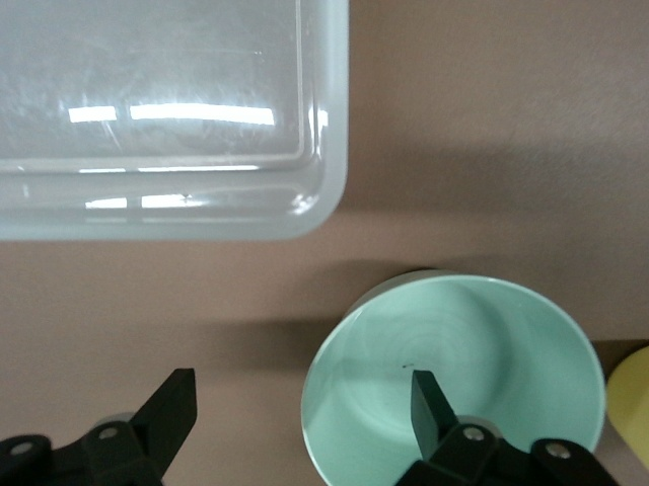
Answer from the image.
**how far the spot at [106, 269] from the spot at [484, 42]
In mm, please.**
200 mm

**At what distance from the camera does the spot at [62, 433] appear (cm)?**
21.0 cm

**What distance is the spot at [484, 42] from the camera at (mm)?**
165 mm

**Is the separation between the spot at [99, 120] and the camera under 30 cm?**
yes

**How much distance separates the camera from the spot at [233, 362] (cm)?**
19.9 cm

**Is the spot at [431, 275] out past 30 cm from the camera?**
no

